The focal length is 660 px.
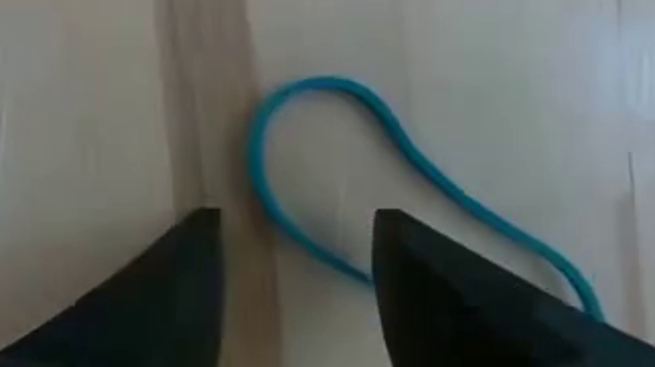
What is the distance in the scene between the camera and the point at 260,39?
0.11 m

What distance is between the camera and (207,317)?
8.9 cm

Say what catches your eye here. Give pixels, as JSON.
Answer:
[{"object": "teal rubber band", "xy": [400, 183]}]

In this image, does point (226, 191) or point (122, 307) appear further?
point (226, 191)

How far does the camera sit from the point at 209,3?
4.07 inches

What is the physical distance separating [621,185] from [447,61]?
0.04m

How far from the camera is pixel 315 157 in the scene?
111 mm

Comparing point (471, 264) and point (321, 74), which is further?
point (321, 74)

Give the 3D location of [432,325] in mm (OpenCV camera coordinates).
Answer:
(13, 17, 85)

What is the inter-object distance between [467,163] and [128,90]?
6.0cm

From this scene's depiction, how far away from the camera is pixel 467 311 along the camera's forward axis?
7.6cm

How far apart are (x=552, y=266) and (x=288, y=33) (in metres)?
0.06

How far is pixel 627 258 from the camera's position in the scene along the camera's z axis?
0.13 metres

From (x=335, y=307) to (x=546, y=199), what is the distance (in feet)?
0.14

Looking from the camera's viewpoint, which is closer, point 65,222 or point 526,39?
point 65,222

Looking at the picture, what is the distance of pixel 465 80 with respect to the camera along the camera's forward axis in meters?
0.12

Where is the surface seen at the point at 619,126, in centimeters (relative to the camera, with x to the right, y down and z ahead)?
(5.4, -1.1, 12.9)

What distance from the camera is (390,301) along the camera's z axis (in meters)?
0.10
